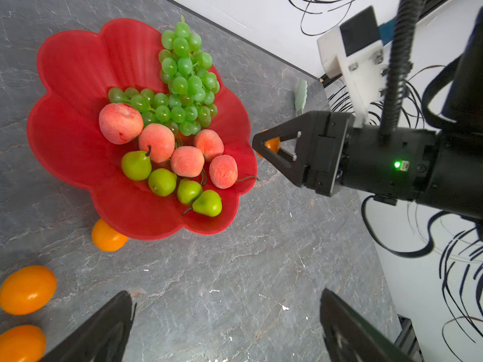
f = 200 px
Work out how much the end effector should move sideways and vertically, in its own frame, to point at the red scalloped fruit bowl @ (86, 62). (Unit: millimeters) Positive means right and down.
(-150, -98)
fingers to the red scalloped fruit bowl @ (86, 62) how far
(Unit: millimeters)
258
